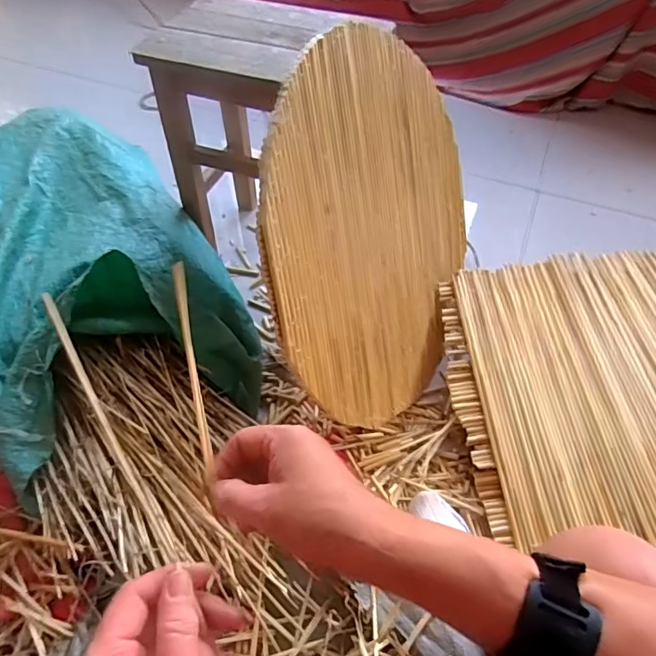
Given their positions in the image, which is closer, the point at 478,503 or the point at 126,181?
the point at 478,503

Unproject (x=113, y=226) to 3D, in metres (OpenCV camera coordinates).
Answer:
(-0.398, -0.189, 0.943)

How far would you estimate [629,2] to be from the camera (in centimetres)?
130.2

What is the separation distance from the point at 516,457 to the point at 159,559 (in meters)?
0.549

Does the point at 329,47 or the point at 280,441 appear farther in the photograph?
the point at 329,47

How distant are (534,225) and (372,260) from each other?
658mm

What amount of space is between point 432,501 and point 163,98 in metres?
0.771

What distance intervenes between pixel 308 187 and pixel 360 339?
235 millimetres

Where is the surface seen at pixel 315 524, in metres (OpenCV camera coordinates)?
(-0.007, 0.108, 0.279)

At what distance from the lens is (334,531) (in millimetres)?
276

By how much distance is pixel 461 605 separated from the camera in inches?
10.44

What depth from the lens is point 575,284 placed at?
37.87 inches

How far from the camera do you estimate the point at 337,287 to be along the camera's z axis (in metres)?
0.679

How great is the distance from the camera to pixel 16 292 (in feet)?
3.005

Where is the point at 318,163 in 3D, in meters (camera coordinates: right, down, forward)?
(-0.012, -0.202, 0.625)

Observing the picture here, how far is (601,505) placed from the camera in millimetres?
769

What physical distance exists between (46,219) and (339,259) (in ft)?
2.145

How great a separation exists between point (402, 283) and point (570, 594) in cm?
60.7

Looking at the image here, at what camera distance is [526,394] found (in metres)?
0.855

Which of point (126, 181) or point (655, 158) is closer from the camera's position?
point (126, 181)

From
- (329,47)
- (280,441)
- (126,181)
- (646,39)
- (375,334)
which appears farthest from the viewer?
(646,39)

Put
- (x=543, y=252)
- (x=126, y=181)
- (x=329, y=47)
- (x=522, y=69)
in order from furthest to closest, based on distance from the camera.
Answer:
1. (x=522, y=69)
2. (x=543, y=252)
3. (x=126, y=181)
4. (x=329, y=47)

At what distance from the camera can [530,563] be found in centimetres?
27.3
